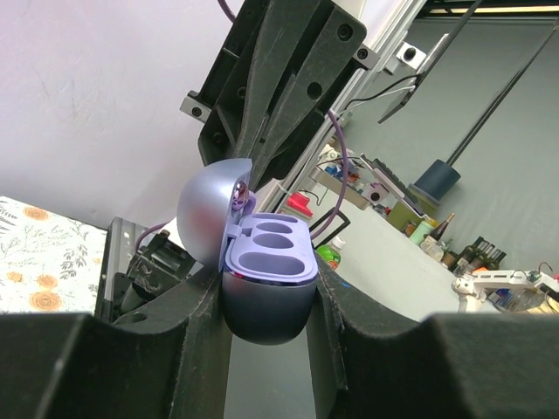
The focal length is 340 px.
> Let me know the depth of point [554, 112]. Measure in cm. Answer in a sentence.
Point [554, 112] sits 233.3 centimeters from the camera.
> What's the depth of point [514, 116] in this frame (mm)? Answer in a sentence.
Seen from the camera, point [514, 116] lies at a depth of 2511 millimeters.
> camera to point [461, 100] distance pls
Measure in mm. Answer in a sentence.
The distance from the camera to point [461, 100] is 2860 millimeters.
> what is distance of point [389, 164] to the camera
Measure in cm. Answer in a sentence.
From the lens, point [389, 164] is about 309.4 centimeters away.
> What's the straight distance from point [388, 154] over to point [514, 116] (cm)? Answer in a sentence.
From point [388, 154] to point [514, 116] it is 98.6 centimeters.
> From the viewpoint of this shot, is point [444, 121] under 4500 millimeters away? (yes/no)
Yes.
